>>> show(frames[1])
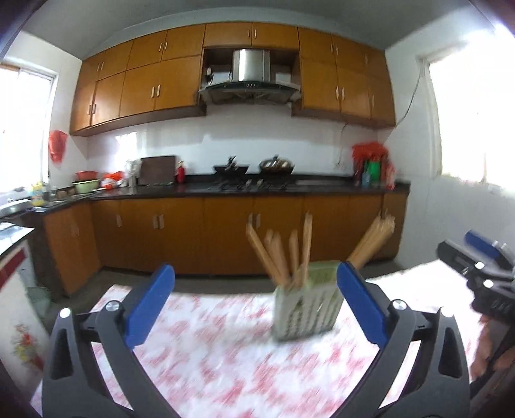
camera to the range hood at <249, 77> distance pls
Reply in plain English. The depth of the range hood at <249, 77> is 1.50m.
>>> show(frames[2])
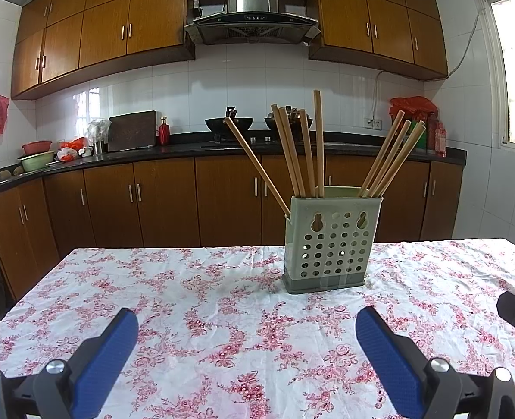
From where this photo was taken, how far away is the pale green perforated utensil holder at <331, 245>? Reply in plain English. The pale green perforated utensil holder at <331, 245> is at a depth of 0.36m.
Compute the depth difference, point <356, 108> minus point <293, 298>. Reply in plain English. Point <356, 108> is farther from the camera than point <293, 298> by 1.65m.
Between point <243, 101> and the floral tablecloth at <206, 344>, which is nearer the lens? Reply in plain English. Checking the floral tablecloth at <206, 344> against point <243, 101>, the one with less depth is the floral tablecloth at <206, 344>.
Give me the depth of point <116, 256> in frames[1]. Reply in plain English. Seen from the camera, point <116, 256> in frames[1] lies at a depth of 1.50m.
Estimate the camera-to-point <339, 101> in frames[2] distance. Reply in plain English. The distance from the camera to point <339, 101> in frames[2] is 2.00m.
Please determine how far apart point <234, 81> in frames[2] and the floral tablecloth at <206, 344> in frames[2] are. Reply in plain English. The distance of point <234, 81> in frames[2] from the floral tablecloth at <206, 344> in frames[2] is about 2.02m.
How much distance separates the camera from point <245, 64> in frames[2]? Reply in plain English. Relative to the camera, point <245, 64> in frames[2] sits at a depth of 1.88m.
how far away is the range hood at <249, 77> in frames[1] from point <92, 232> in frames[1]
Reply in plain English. The vector from point <92, 232> in frames[1] to the range hood at <249, 77> in frames[1] has a length of 2.08m.
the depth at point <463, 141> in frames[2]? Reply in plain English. Point <463, 141> in frames[2] sits 1.57m from the camera.
